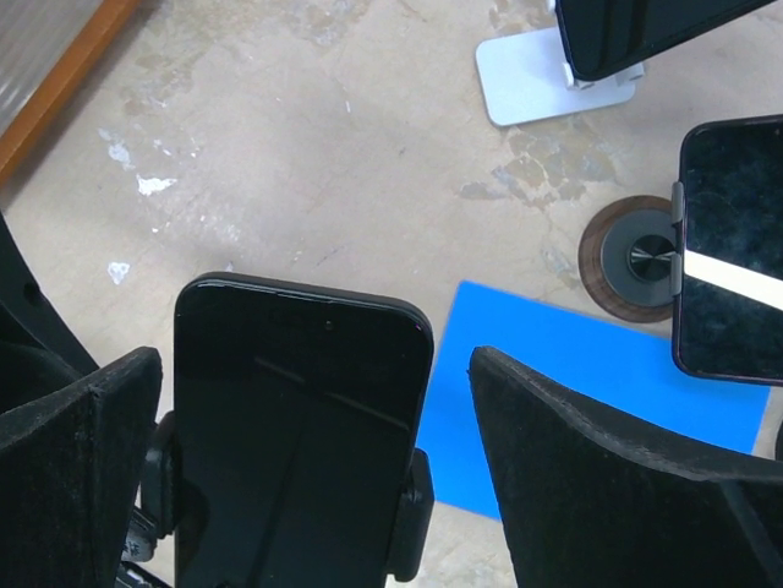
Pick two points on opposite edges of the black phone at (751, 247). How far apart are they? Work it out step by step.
Actual size ≈ 14.8 cm
Edges: (751, 119), (751, 381)
Size in pixels = 381 − 119 = 262 px
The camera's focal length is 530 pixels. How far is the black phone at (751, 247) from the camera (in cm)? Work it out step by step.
Depth = focal length × actual size / size in pixels = 530 × 14.8 / 262 = 29.9 cm
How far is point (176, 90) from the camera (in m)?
0.405
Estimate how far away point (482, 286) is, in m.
0.394
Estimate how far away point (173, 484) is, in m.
0.156
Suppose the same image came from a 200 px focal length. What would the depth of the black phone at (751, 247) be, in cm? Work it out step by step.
Depth = focal length × actual size / size in pixels = 200 × 14.8 / 262 = 11.3 cm
